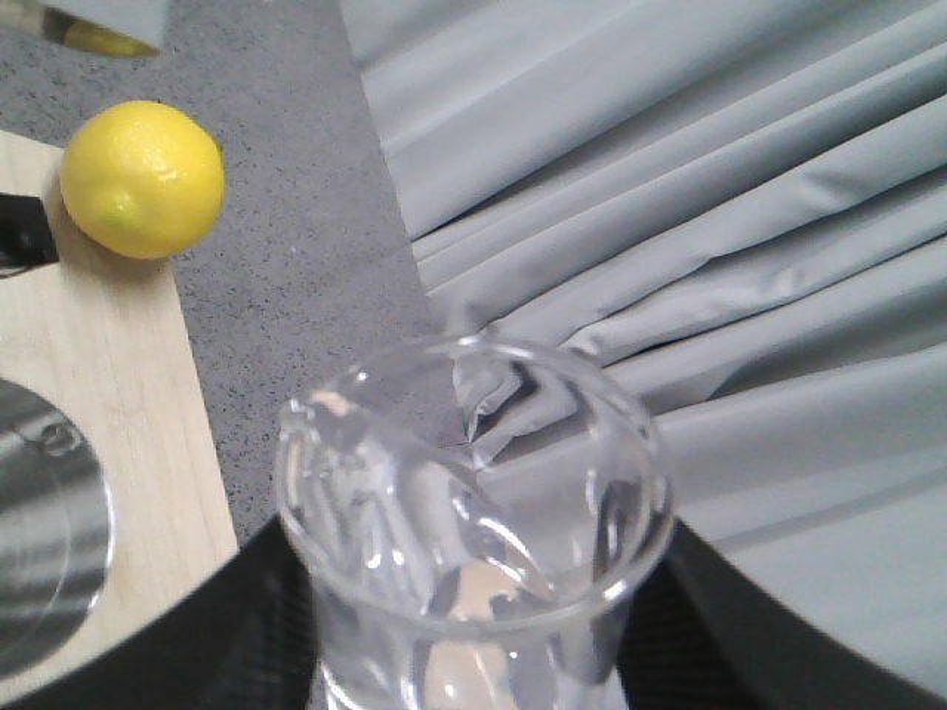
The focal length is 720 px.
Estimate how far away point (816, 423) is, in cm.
54.9
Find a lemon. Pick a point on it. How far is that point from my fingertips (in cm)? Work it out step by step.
Where the fingertips would meet: pixel (482, 536), depth ~ 11.7 cm
Lemon: pixel (142, 169), depth ~ 29.5 cm
Forward = object depth - fingertip depth = 29.5 - 11.7 = 17.8 cm
Right of the fingertips ~ -13.6 cm
Down from the fingertips ~ -10.1 cm
Total distance = sqrt(forward**2 + right**2 + down**2) = sqrt(17.8**2 + (-13.6)**2 + (-10.1)**2) = 24.6 cm
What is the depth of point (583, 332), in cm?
60.4
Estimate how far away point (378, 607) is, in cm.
7.4
